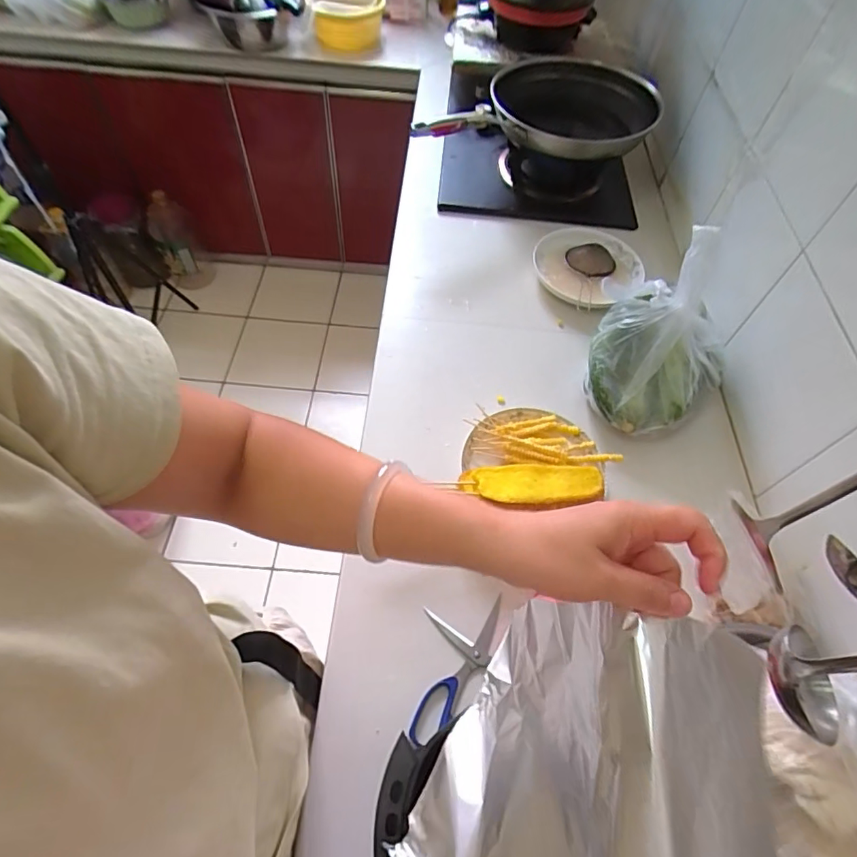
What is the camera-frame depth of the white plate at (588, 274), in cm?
94.3
